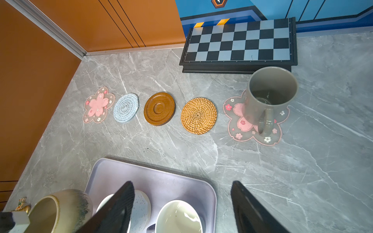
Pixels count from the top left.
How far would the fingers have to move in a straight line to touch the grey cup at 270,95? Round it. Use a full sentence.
The grey cup at 270,95 is located 12 in from the end effector's fingertips.

